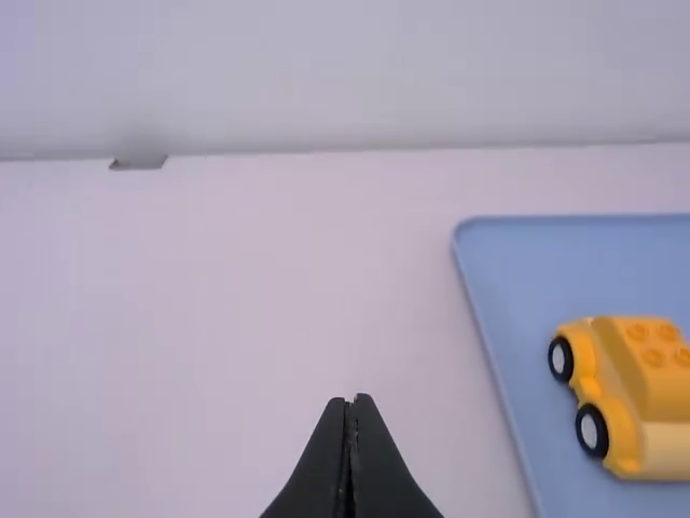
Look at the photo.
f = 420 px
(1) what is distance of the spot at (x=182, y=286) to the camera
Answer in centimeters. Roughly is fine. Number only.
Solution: 35
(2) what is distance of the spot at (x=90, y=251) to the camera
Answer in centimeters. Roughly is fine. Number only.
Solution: 39
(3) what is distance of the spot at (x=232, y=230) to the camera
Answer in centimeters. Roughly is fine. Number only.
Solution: 41
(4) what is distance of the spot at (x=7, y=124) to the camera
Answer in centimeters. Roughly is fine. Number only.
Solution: 53
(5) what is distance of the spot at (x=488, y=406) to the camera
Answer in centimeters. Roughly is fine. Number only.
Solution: 27
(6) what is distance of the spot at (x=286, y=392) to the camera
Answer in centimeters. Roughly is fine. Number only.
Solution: 28
